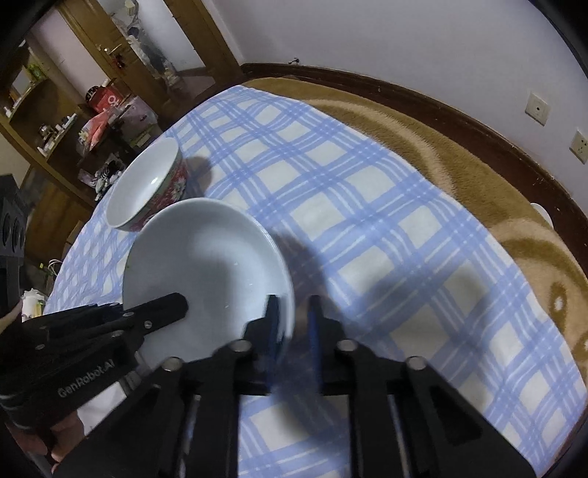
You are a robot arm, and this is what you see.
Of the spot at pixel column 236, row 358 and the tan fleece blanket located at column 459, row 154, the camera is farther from the tan fleece blanket located at column 459, row 154.
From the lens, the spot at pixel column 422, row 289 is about 5 inches away.
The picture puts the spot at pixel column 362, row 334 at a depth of 4 inches.
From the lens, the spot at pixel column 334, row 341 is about 3 inches away.
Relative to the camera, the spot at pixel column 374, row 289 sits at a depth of 5 inches.
